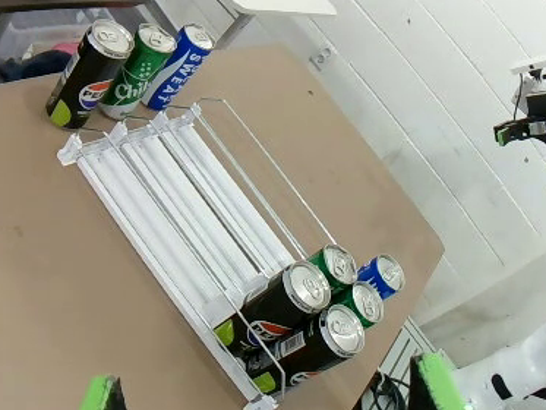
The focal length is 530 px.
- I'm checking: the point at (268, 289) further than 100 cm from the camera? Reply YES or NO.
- NO.
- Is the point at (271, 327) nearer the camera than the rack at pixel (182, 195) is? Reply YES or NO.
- YES.
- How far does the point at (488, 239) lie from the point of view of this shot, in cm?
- 202.6 cm.
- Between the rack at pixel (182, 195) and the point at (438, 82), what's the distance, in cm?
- 154.0 cm.
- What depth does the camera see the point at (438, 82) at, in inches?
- 76.5 in.
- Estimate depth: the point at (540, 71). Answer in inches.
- 31.9 in.
